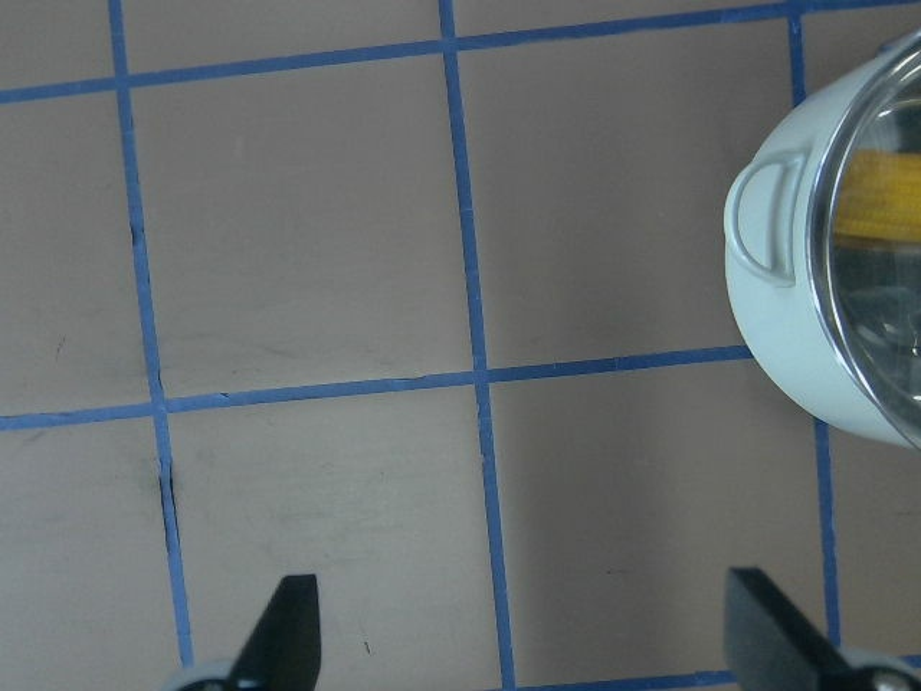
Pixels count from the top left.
In my own camera frame, to point at the pot seen at x=823, y=208 I have to go up.
In my own camera frame, to point at the corn seen at x=881, y=187 I have to go up.
In my own camera frame, to point at the lid seen at x=865, y=248 I have to go up.
